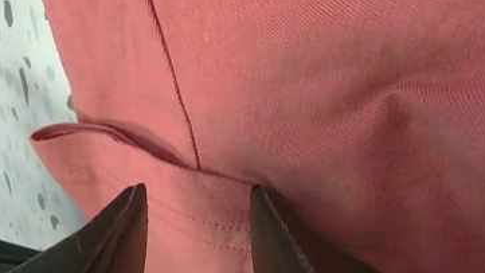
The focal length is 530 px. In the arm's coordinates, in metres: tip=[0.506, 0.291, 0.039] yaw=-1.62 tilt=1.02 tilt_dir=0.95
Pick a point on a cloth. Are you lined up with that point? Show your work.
Cloth: pixel (348, 6)
Spot straight below the gripper: (228, 184)
Offset right in the picture ≈ 0.035 m
Offset up in the picture ≈ 0.057 m
Picture right, in the arm's axes = (cos(yaw), sin(yaw)) = (cos(-1.62), sin(-1.62)) = (-0.049, -0.999)
Picture up, in the arm's axes = (-sin(yaw), cos(yaw)) = (0.999, -0.049)
Move = offset right · picture right + offset up · picture up = 0.035 · (-0.049, -0.999) + 0.057 · (0.999, -0.049) = (0.055, -0.038) m
New position = tip + move = (0.506, 0.291) + (0.055, -0.038) = (0.561, 0.253) m
Length of the move = √(0.055² + (-0.038)²) = 0.067 m
Lined up (within 0.02 m)? 0.067 ≥ 0.02, so no
